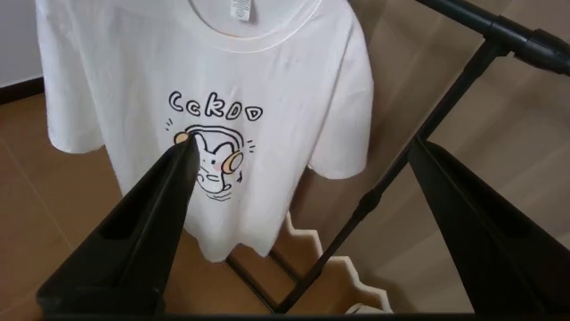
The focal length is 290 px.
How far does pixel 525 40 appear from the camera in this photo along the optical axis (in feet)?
0.989

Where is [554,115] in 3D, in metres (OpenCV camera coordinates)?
(0.497, -0.084, 0.523)

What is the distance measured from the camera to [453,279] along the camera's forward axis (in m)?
0.948

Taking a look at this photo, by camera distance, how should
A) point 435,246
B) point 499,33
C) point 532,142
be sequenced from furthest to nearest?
1. point 435,246
2. point 532,142
3. point 499,33

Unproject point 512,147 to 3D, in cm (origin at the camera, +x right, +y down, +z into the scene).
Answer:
(48.3, -2.8, 60.3)

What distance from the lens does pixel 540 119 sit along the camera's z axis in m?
0.539

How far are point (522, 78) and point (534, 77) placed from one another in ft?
0.057

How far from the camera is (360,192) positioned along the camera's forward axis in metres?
1.013

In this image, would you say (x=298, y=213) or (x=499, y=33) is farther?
(x=298, y=213)

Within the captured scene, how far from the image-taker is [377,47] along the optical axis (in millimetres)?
674

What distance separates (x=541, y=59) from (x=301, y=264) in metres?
1.134

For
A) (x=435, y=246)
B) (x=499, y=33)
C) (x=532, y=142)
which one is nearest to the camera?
(x=499, y=33)

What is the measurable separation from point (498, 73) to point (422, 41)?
156 millimetres

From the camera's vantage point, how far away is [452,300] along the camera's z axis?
1.010 meters

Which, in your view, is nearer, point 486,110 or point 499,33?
point 499,33

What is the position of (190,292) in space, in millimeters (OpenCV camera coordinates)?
(-381, 528, 1135)

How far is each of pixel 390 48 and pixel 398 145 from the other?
0.879 feet

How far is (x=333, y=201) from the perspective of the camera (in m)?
1.140

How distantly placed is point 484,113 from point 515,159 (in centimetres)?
12.3

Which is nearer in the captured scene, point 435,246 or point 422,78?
point 422,78

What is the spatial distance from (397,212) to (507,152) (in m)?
0.402

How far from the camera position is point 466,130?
0.646 meters

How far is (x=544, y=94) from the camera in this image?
0.514 m
